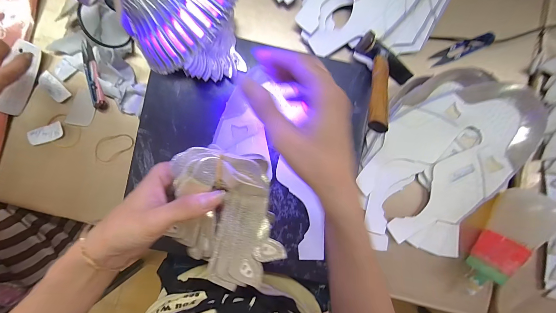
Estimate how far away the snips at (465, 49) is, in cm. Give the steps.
Edge pixels: (431, 66), (494, 37)
Real span: about 10.8 cm
Span in pixels = sqrt((494 - 431)^2 + (66 - 37)^2) = 69 px
Focal length: about 240 px
Depth = focal length * real span / span in pixels = 240 * 10.8 / 69 = 37.6 cm
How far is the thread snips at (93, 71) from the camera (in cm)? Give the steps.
Edge pixels: (83, 40), (101, 110)
Real span: about 10.4 cm
Span in pixels = sqrt((101 - 83)^2 + (110 - 40)^2) = 72 px
Depth = focal length * real span / span in pixels = 240 * 10.4 / 72 = 34.7 cm
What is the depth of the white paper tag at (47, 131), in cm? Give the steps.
Edge pixels: (28, 140), (62, 128)
Real span: about 5.3 cm
Span in pixels = sqrt((62 - 28)^2 + (140 - 128)^2) = 36 px
Depth = focal length * real span / span in pixels = 240 * 5.3 / 36 = 35.3 cm
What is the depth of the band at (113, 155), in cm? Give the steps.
Edge pixels: (95, 158), (131, 136)
Real span: about 6.1 cm
Span in pixels = sqrt((131 - 95)^2 + (158 - 136)^2) = 42 px
Depth = focal length * real span / span in pixels = 240 * 6.1 / 42 = 34.9 cm
